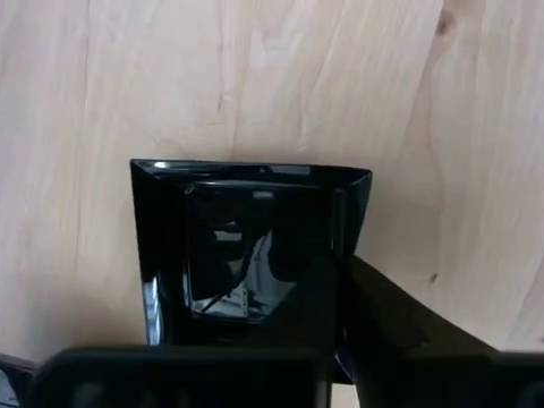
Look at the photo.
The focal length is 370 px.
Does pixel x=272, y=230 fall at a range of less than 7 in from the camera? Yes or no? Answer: Yes.
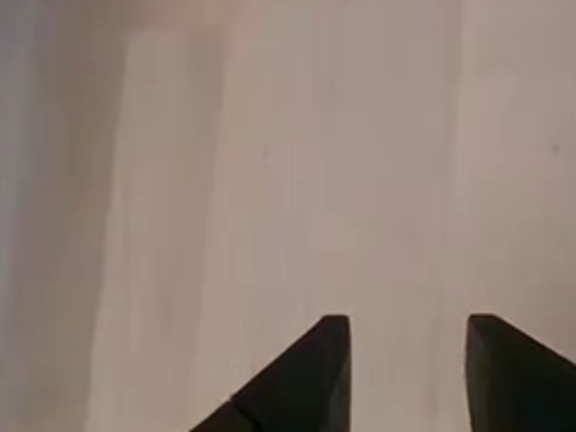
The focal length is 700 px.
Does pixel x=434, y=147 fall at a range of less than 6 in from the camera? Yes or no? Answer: No.
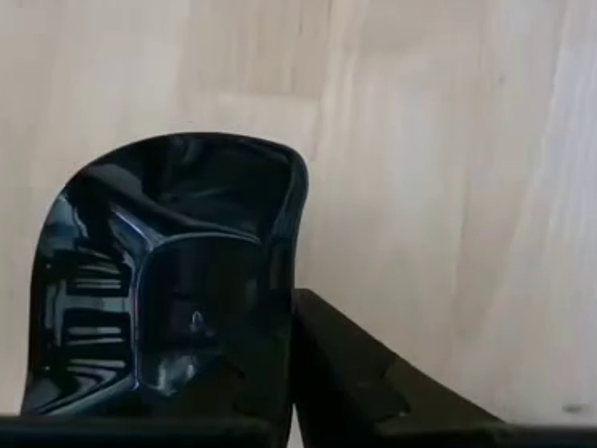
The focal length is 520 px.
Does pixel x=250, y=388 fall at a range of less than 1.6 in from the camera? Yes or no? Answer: No.
